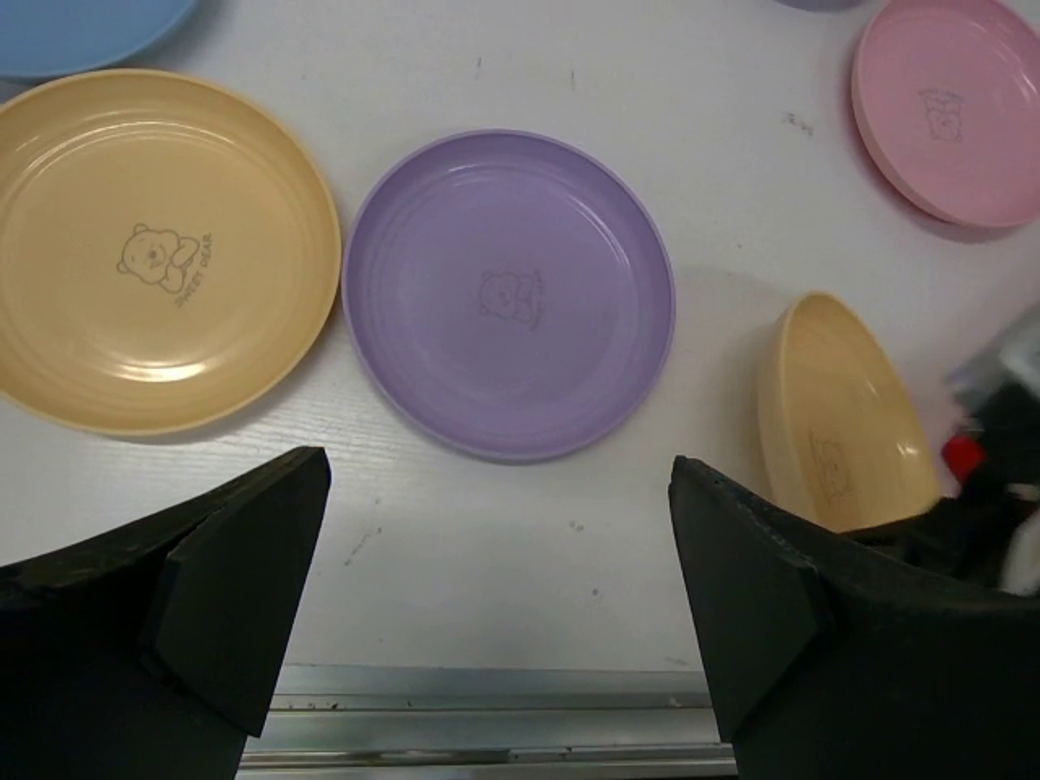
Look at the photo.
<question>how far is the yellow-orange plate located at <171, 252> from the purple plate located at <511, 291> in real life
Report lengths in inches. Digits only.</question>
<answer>7.7</answer>
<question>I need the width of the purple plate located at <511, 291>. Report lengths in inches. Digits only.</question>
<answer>7.8</answer>
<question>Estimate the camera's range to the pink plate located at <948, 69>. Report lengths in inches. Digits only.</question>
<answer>19.9</answer>
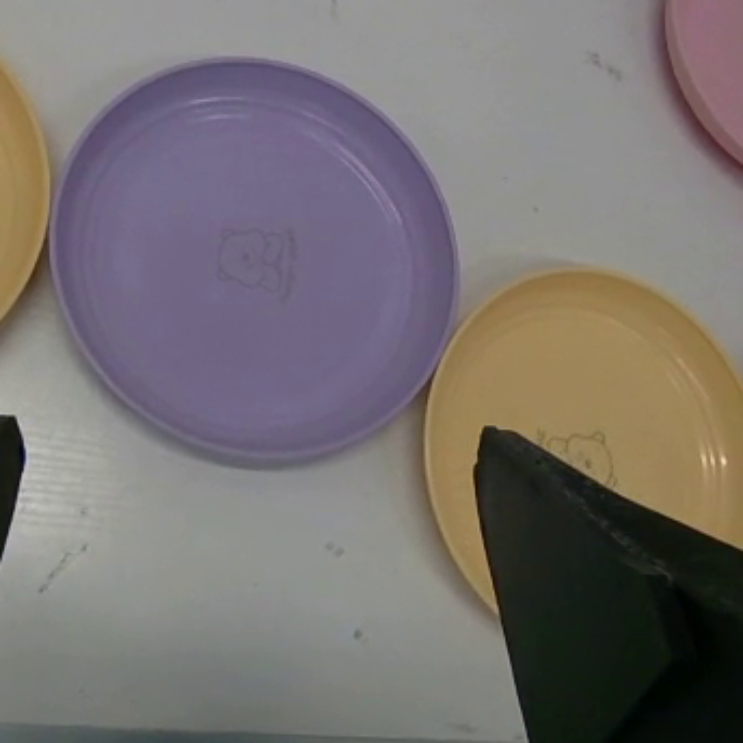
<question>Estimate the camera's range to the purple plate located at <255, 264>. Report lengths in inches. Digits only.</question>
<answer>16.7</answer>
